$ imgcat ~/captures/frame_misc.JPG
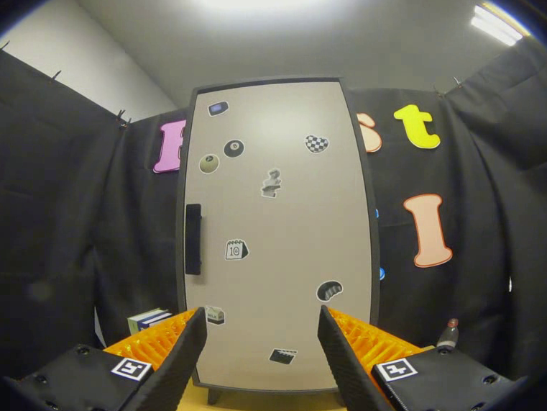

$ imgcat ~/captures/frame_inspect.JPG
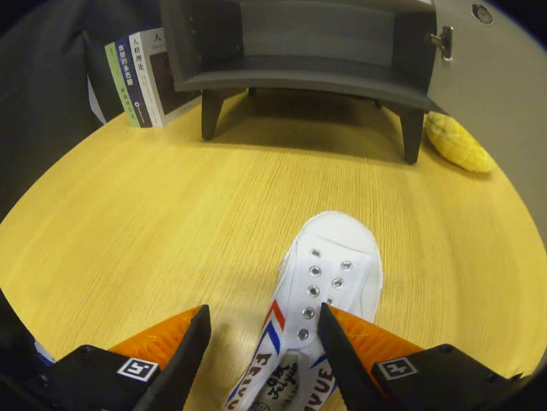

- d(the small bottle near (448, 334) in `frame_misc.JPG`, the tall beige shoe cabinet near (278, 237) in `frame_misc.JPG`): 643 millimeters
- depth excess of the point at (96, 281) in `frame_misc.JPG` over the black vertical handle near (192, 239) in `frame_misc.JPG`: 462 millimeters
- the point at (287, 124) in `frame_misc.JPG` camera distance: 463 millimeters
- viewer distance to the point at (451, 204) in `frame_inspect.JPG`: 240 millimeters
